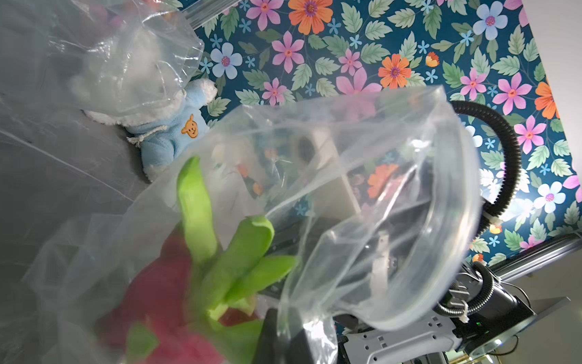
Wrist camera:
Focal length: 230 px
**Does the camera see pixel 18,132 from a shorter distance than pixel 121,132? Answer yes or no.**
yes

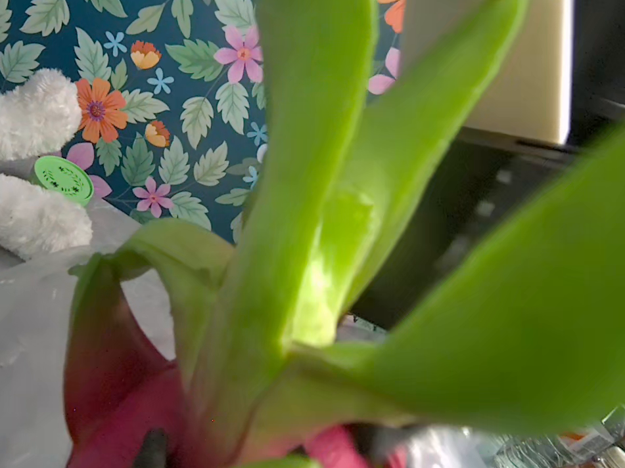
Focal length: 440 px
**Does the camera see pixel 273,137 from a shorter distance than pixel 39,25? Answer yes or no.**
yes

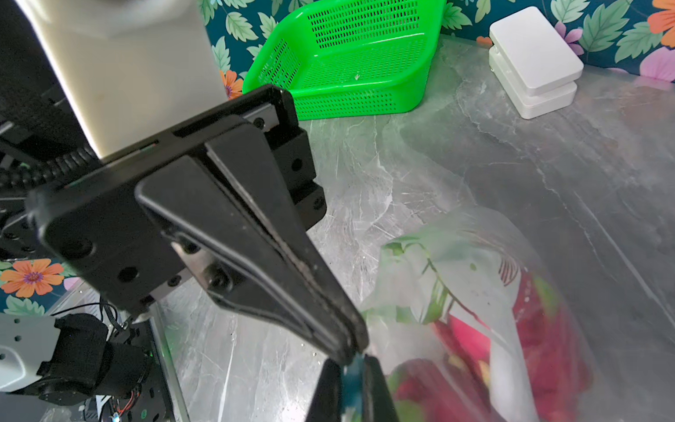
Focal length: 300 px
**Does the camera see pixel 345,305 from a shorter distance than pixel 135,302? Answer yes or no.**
yes

